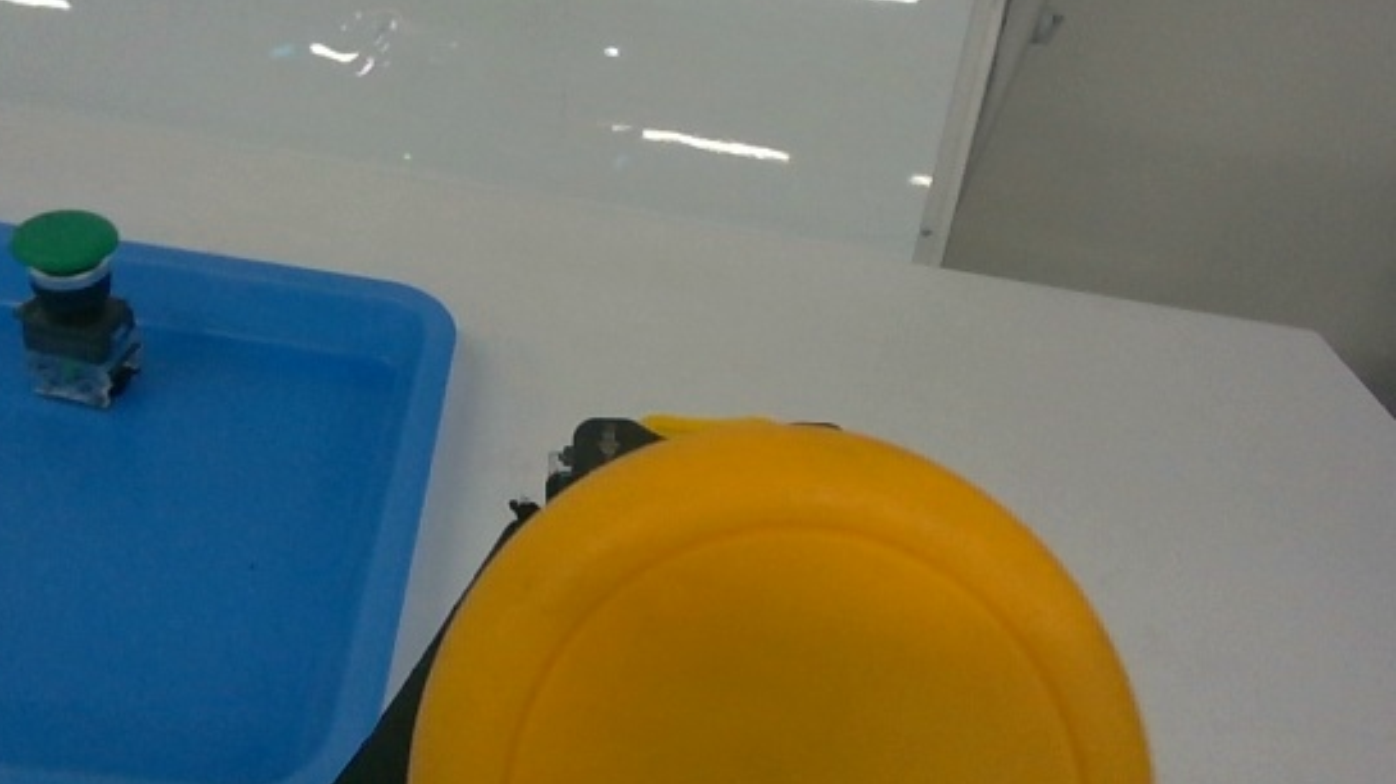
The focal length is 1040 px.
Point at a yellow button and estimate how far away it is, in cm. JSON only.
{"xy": [772, 675], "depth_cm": 6.2}
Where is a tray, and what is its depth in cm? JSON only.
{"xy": [44, 611], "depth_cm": 34.8}
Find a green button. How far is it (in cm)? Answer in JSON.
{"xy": [60, 244], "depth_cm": 38.7}
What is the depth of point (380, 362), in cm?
47.3
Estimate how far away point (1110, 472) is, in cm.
51.7
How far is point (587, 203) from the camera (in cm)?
63.5
